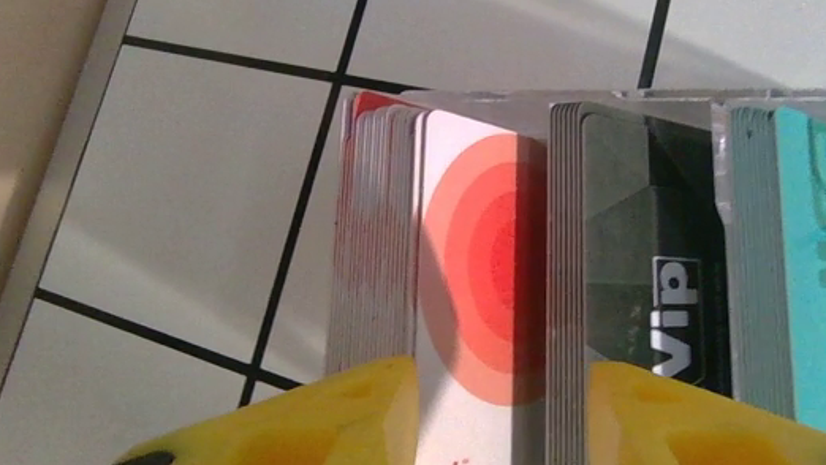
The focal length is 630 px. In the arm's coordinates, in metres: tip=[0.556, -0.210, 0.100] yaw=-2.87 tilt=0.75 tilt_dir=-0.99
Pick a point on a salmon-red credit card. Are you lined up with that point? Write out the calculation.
Salmon-red credit card: at (486, 258)
Where the gripper would land if lowered vertically: (538, 378)
Gap right in the picture ≈ -0.007 m
Gap up in the picture ≈ 0.022 m
Picture right, in the arm's axes = (cos(yaw), sin(yaw)) = (cos(-2.87), sin(-2.87)) = (-0.963, -0.268)
Picture up, in the arm's axes = (-sin(yaw), cos(yaw)) = (0.268, -0.963)
Move = gap right × picture right + gap up × picture up = -0.007 × (-0.963, -0.268) + 0.022 × (0.268, -0.963) = (0.013, -0.019) m
New position = tip + move = (0.556, -0.210) + (0.013, -0.019) = (0.569, -0.229) m
Length of the move = √(0.013² + (-0.019)²) = 0.023 m
Lined up (within 0.02 m)? 0.023 ≥ 0.02, so no
